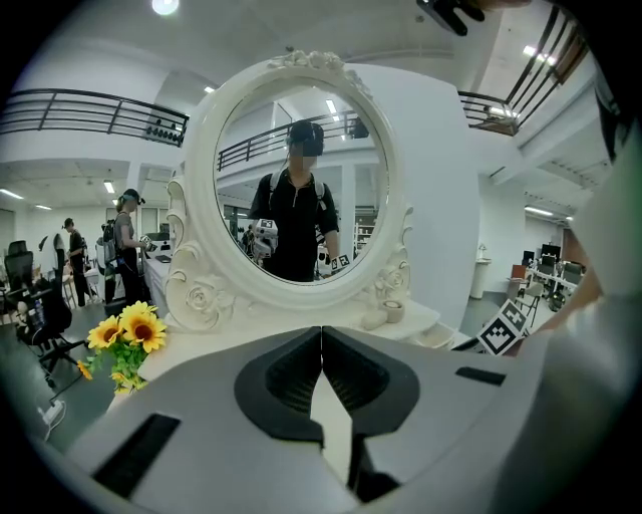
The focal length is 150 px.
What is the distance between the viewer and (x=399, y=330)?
0.330 meters

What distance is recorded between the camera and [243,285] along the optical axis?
0.912 ft

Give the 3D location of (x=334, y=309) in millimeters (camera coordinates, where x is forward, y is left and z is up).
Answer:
(373, -35, -138)

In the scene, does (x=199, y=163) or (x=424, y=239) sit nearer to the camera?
(x=199, y=163)

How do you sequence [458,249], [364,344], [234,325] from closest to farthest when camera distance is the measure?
[364,344]
[234,325]
[458,249]

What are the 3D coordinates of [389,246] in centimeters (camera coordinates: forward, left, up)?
(40.6, -19.5, 2.6)

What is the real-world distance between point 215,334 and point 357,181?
10.459 ft

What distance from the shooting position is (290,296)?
320 millimetres

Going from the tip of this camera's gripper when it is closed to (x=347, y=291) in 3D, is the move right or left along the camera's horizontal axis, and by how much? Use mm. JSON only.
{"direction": "right", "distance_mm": 60}

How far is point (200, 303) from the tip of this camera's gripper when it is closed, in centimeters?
28.2

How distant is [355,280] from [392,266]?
5.55 inches

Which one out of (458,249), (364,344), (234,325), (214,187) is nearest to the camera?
(364,344)

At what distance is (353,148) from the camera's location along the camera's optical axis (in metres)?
2.670

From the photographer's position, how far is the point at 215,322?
10.72 inches

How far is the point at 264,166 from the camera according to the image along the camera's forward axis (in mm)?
3263

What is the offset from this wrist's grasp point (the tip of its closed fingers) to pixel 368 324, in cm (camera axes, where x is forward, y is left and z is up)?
(22.0, -10.5, -11.0)

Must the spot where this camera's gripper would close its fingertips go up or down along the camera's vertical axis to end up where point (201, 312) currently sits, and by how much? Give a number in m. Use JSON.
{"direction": "down", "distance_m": 0.063}

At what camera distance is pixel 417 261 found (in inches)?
25.32

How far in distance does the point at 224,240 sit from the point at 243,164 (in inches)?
176.59

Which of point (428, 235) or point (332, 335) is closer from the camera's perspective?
point (332, 335)

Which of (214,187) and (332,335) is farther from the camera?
(214,187)

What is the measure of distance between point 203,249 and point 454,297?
99.2 cm

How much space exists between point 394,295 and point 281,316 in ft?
1.156

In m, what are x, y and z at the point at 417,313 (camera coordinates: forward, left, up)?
(0.403, -0.299, -0.179)

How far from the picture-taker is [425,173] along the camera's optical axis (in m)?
0.579

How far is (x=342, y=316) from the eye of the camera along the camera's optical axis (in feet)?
1.249

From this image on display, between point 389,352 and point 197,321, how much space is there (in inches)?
14.34
